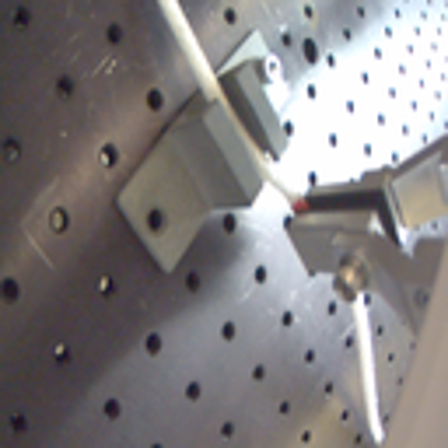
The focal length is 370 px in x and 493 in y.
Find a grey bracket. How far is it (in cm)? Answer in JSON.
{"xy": [201, 166], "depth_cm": 13.1}
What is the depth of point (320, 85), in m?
0.188
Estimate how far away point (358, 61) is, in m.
0.210
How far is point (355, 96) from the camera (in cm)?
20.6
